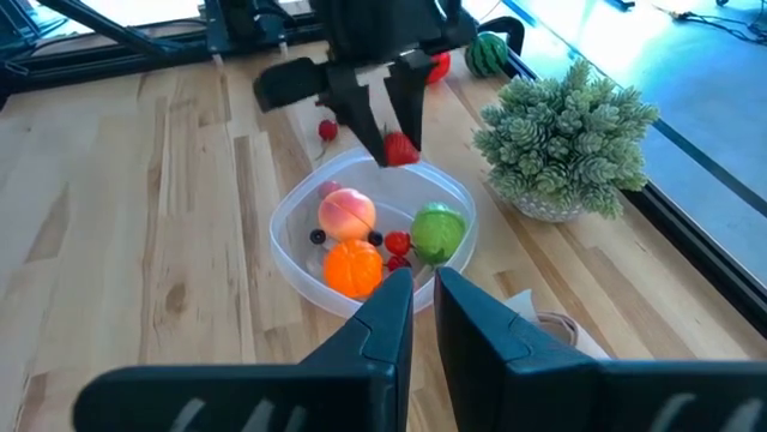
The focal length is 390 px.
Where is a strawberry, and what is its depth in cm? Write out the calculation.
Pixel: (402, 149)
Opposite edges: (398, 131), (403, 165)
Apparent size = √((403 - 398)² + (165 - 131)²) = 34 px
Actual size ≈ 3.1 cm
Distance from the camera = focal length × actual size / apparent size = 390 × 3.1 / 34 = 35.6 cm
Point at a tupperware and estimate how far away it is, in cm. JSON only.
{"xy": [288, 210], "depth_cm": 42.3}
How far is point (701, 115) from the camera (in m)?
2.10
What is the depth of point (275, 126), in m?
0.55
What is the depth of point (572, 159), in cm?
34.2
